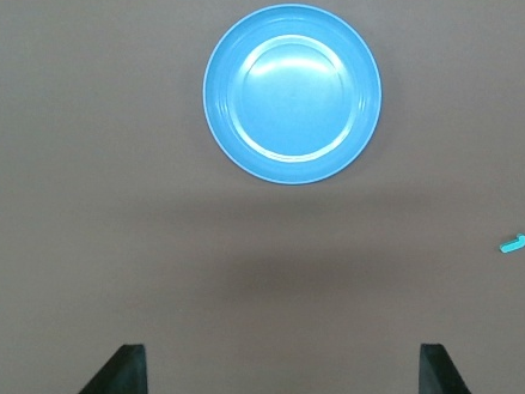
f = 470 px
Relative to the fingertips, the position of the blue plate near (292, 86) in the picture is higher.
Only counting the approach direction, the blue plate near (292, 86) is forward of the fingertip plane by 37.8cm.
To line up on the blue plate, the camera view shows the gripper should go up.
